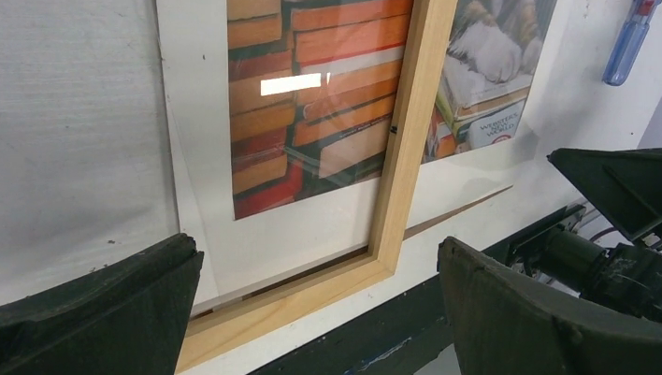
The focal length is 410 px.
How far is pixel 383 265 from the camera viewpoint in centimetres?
26.5

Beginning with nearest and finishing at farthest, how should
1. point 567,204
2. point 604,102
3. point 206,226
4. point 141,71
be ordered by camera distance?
point 141,71, point 206,226, point 604,102, point 567,204

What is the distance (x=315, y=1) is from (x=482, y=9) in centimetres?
12.3

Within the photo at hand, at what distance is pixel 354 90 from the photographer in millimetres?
205

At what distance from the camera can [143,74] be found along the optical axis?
14.2 centimetres

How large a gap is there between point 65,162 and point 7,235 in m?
0.03

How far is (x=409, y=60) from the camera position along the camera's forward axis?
0.699ft

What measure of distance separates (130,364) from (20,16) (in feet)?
0.33

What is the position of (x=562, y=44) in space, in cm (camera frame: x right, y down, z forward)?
(18.7, -11.5, 32.6)

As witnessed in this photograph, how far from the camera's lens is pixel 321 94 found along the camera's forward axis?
19.4 centimetres

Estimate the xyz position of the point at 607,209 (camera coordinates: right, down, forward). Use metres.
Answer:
(0.201, 0.016, 0.292)

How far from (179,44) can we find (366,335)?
265mm

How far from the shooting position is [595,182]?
0.29 m

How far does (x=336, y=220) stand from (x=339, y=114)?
0.07 m

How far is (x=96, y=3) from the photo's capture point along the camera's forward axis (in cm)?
12.5

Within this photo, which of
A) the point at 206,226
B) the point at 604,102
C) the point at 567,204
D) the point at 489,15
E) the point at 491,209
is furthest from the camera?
the point at 567,204

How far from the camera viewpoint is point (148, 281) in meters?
0.11

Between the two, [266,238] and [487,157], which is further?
[487,157]

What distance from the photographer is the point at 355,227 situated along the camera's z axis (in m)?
0.26

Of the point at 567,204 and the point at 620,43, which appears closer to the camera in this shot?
the point at 620,43

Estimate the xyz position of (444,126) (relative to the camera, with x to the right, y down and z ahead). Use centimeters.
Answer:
(7.5, -4.0, 26.8)

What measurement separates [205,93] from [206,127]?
0.045ft

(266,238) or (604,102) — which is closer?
(266,238)
